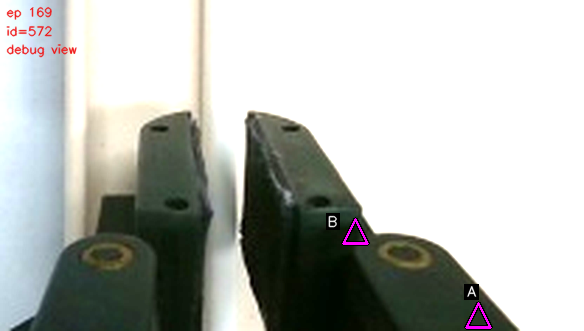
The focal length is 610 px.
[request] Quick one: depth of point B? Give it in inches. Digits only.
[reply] 3.1
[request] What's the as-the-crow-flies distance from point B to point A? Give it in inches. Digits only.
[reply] 0.7
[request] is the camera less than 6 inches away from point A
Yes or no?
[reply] Yes.
